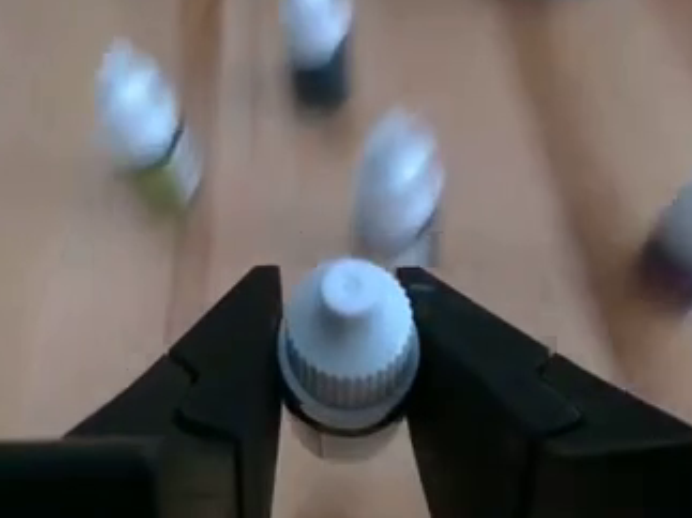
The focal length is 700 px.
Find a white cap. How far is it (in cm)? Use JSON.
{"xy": [346, 339], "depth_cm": 7.6}
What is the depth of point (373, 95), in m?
0.204
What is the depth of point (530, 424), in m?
0.060
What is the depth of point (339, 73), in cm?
19.2
